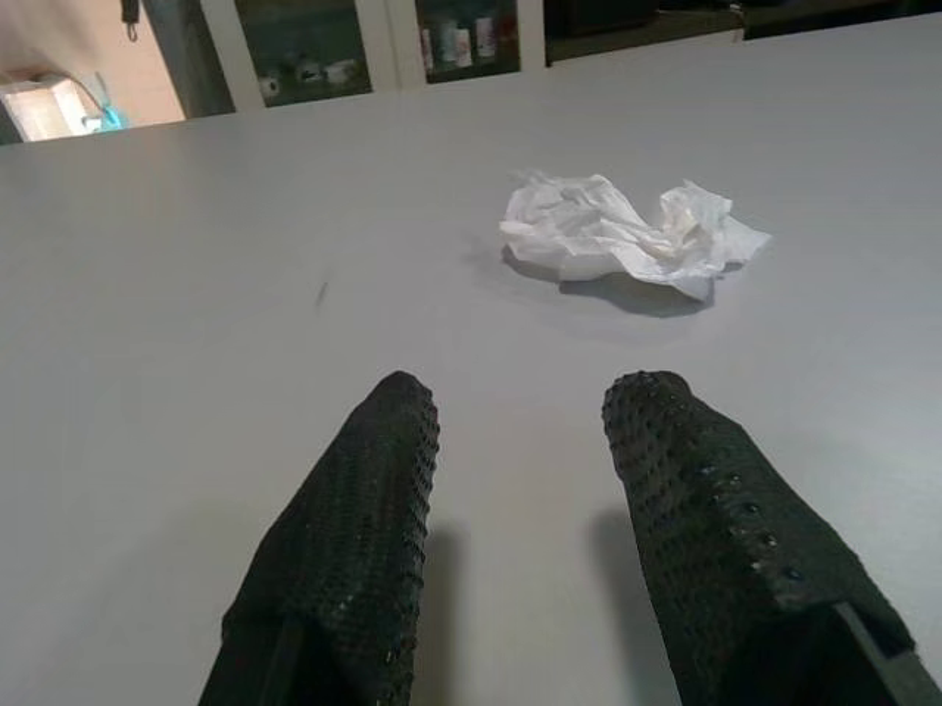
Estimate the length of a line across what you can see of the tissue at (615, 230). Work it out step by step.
True size ~ 9.2 cm
Edges: (503, 215), (760, 250)
Size in pixels = sqrt((760 - 503)**2 + (250 - 215)**2) = 259 px
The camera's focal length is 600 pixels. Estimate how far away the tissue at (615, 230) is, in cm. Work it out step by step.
Distance = focal length * true size / size in pixels = 600 * 9.2 / 259 = 21.3 cm
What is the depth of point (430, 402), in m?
0.099
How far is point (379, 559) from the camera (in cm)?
6.2
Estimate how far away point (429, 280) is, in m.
0.235
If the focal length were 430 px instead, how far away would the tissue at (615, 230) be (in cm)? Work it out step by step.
Distance = focal length * true size / size in pixels = 430 * 9.2 / 259 = 15.3 cm
